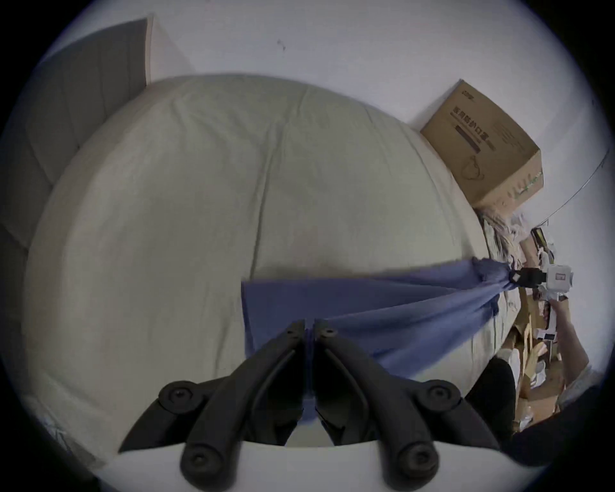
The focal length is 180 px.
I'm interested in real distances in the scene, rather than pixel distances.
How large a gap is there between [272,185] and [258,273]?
138 mm

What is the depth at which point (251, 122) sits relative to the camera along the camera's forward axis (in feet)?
1.069

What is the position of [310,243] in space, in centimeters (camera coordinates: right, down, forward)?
(0.4, -0.5, 23.9)

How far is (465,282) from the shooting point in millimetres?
330

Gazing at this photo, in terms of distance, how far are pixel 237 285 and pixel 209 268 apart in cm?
3.7

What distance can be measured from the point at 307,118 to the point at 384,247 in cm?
37.9

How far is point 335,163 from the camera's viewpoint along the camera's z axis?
33.8 cm

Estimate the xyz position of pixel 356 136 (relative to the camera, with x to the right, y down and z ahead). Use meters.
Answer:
(0.137, -0.310, 0.438)

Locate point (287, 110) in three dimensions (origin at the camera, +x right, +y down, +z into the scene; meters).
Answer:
(-0.053, -0.366, 0.396)

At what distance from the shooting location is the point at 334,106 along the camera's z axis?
0.514 metres

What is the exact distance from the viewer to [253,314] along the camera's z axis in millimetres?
178

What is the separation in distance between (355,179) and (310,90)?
1.781ft

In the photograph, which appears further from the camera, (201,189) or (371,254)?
(371,254)

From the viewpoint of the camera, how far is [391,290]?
24.5 cm

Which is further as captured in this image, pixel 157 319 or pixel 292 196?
pixel 292 196

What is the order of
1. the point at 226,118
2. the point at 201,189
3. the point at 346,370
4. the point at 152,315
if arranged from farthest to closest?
1. the point at 226,118
2. the point at 201,189
3. the point at 152,315
4. the point at 346,370

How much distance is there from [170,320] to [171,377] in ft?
0.201

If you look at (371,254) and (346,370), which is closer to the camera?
(346,370)

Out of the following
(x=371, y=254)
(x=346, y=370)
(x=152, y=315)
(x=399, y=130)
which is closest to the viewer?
(x=346, y=370)

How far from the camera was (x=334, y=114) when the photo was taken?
1.538 feet

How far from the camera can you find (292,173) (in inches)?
11.28

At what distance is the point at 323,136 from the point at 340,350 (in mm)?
432

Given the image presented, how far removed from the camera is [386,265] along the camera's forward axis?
0.266 m
